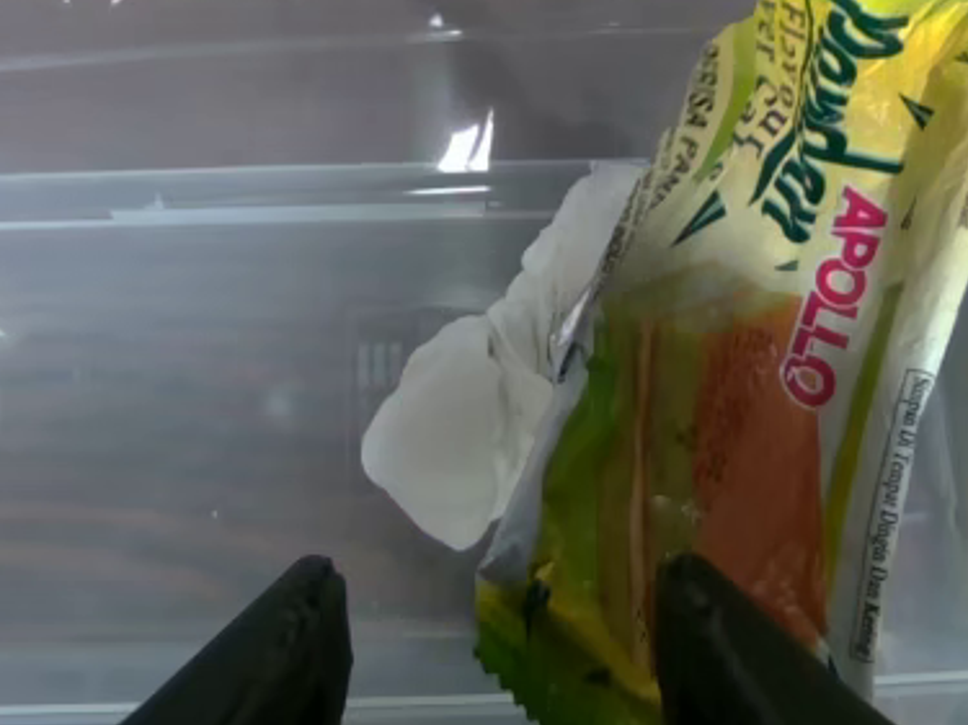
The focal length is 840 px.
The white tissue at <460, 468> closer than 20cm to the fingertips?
yes

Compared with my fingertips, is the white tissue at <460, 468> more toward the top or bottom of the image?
top

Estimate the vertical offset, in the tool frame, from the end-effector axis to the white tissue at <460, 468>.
down 5.6cm

